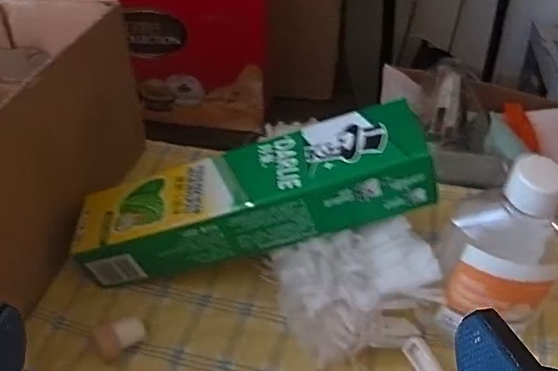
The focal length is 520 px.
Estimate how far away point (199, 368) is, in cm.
30.0
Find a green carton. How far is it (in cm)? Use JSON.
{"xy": [355, 169], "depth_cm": 28.8}
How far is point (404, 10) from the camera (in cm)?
100.3
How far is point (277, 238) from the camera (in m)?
0.32
